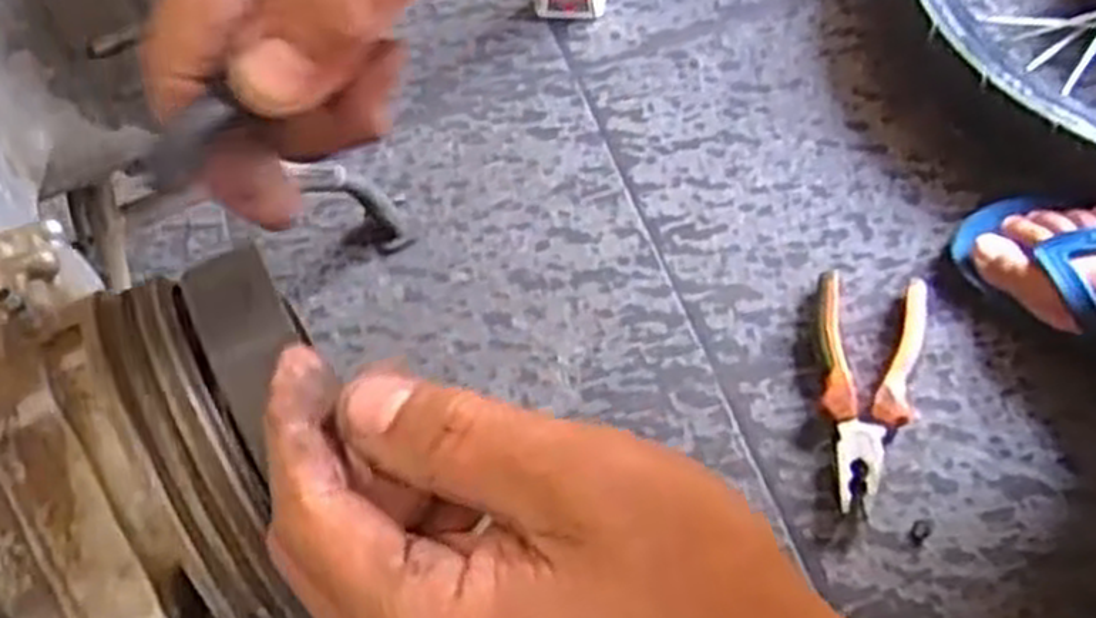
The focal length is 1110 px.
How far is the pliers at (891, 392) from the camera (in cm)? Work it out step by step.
Edge pixels: (832, 270), (867, 517)
Physical size across the view ~ 16.2 cm
Size in the image = sqrt((867 - 832)**2 + (517 - 270)**2) = 249 px
Depth = focal length * physical size / size in the image = 1110 * 16.2 / 249 = 72.2 cm
